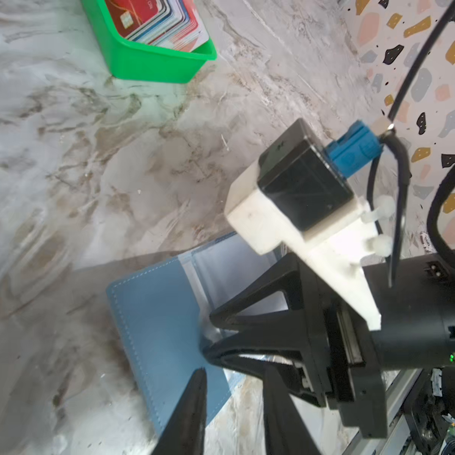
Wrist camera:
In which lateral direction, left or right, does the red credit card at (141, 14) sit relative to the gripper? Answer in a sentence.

For the red credit card at (141, 14), it's left.

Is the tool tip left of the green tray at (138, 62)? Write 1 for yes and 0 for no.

0

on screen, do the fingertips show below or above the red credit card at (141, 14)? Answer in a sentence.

The fingertips appear below the red credit card at (141, 14) in the photo.

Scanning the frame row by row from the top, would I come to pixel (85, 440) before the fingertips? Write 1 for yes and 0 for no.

0.

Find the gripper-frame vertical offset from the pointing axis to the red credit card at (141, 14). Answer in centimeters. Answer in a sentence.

Go 14.4 cm up.

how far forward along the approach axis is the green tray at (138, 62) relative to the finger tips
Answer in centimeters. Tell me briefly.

17.9 cm more.

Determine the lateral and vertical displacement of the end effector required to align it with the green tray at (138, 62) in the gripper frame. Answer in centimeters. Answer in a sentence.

You'd move 7.7 cm left and 11.2 cm up.

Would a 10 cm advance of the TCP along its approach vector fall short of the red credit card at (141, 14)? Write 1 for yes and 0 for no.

1

